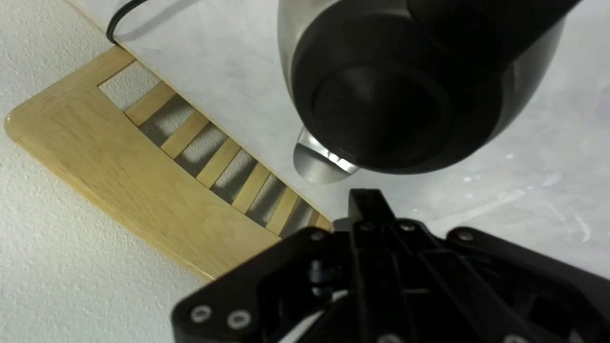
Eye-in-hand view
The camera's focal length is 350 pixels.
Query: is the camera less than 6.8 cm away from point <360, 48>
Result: no
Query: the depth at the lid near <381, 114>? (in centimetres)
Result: 13.3
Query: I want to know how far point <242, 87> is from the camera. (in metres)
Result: 0.436
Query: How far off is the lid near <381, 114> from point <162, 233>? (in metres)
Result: 0.405
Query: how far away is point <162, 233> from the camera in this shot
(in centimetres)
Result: 46.1
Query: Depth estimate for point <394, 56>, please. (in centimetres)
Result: 11.6
